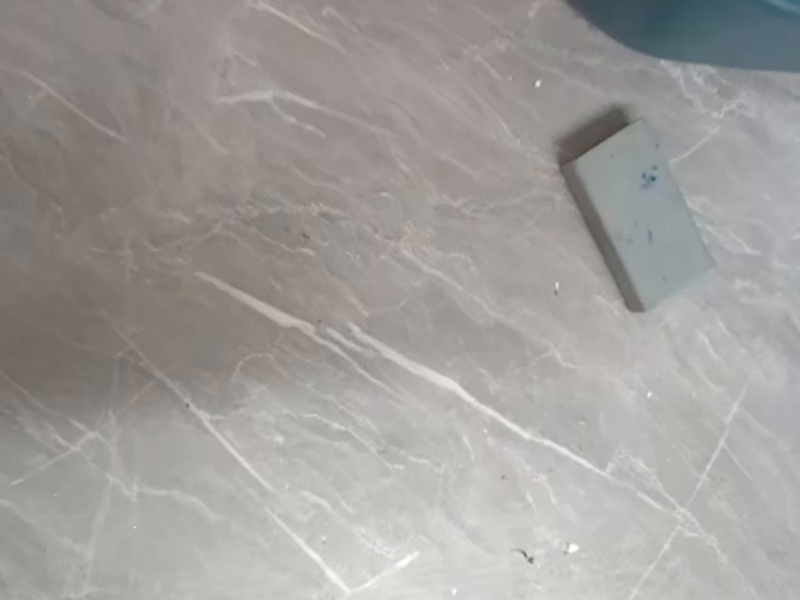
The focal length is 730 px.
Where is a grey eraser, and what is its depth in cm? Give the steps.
Position in the image: (623, 184)
Edge pixels: (603, 142), (676, 290)
Size in the image = √((676 - 603)² + (290 - 142)²) = 165 px
Physical size ≈ 4.3 cm
Distance from the camera = focal length · physical size / size in the image = 730 · 4.3 / 165 = 19.0 cm
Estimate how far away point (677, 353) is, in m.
0.21
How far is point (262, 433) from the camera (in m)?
0.19
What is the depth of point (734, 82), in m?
0.21
